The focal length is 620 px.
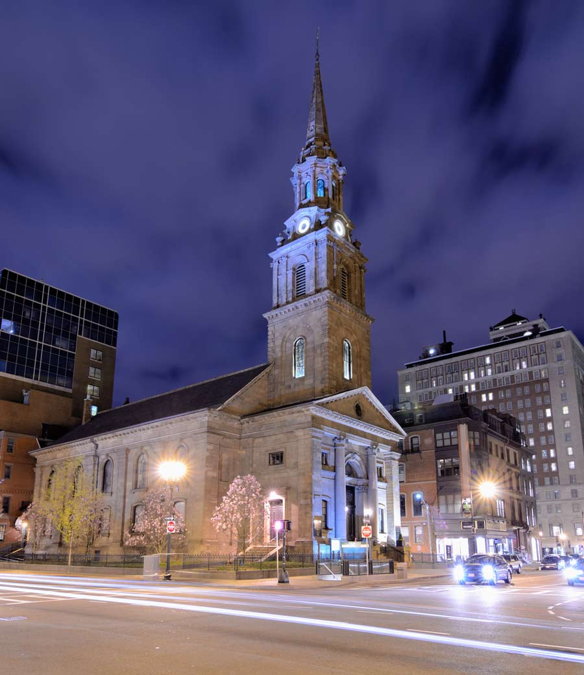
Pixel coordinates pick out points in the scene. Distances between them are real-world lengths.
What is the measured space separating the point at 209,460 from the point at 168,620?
34.4m

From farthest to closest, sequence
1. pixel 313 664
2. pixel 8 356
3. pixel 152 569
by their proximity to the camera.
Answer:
pixel 8 356 > pixel 152 569 > pixel 313 664

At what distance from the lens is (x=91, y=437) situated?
61594mm

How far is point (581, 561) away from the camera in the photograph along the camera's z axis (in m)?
34.0

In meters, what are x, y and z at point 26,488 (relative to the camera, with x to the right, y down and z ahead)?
(-30.40, 17.30, 71.19)

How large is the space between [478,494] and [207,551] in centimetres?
3504

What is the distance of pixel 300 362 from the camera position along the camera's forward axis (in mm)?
54312

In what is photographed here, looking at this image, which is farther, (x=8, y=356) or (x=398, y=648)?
(x=8, y=356)

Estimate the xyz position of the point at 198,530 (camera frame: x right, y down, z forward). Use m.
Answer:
(-7.00, 14.39, 46.47)

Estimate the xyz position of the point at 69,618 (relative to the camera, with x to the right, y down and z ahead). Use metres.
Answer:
(-5.15, 6.47, 14.37)

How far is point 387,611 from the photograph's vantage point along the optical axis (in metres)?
16.5

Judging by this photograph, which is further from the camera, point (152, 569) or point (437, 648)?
point (152, 569)

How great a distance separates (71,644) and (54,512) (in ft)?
164

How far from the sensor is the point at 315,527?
44.2 meters

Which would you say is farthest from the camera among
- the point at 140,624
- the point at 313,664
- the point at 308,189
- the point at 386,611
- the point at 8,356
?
the point at 8,356

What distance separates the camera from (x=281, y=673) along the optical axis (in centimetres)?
866

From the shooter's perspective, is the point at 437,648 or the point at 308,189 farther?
the point at 308,189

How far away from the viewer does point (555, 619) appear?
15836 mm

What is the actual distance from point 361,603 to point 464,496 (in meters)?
50.8

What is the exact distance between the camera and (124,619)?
1412cm

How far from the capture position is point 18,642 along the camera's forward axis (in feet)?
35.6

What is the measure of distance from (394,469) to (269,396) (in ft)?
44.6

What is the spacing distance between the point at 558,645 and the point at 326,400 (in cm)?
3669
